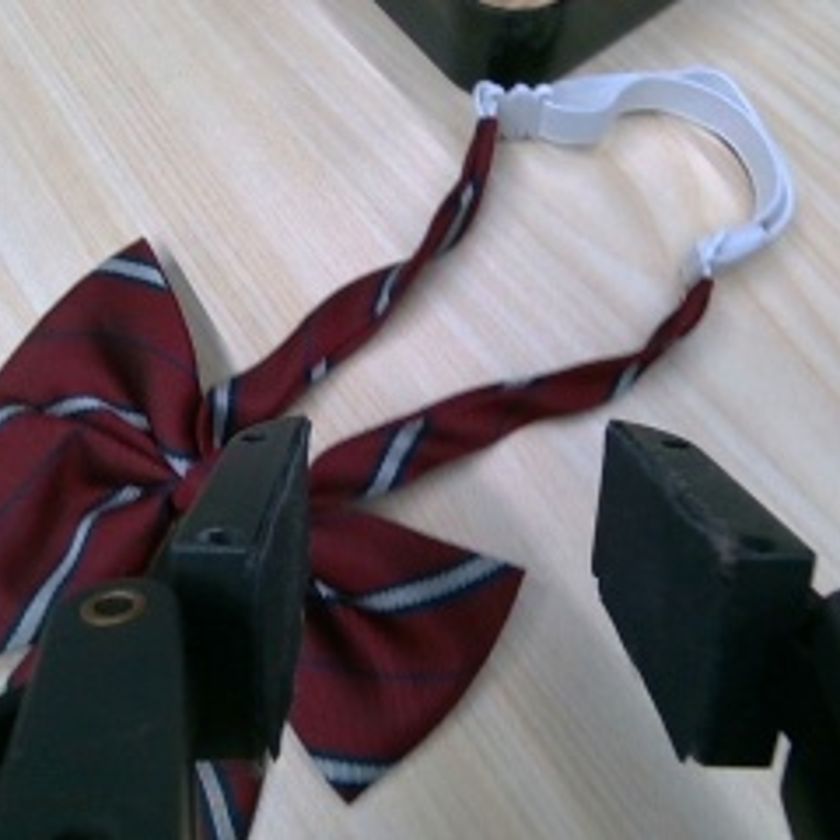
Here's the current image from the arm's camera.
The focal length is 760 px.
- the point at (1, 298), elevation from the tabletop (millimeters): 0
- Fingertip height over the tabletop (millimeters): 59
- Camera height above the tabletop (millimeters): 169
